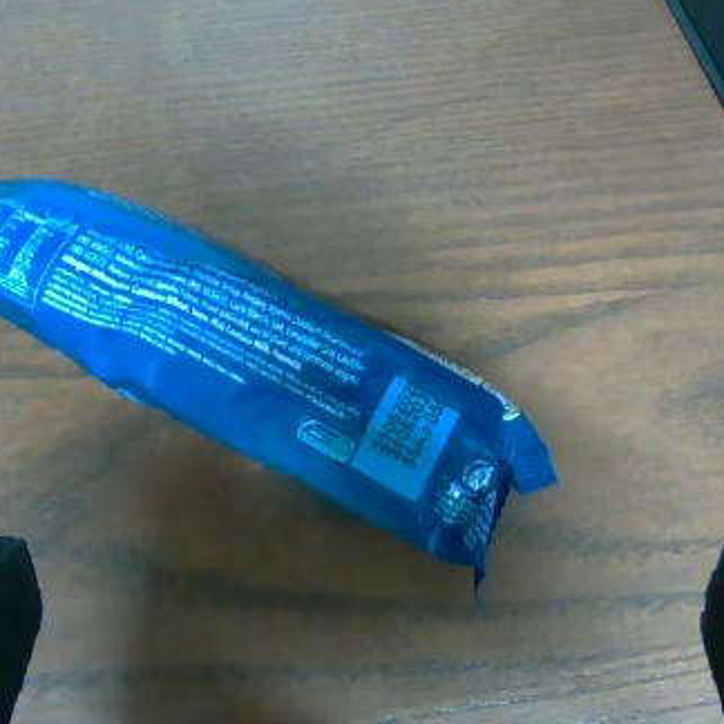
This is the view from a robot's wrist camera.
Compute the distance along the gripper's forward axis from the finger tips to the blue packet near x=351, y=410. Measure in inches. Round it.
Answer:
roughly 3 inches
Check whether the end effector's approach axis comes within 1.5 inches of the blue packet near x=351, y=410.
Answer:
yes
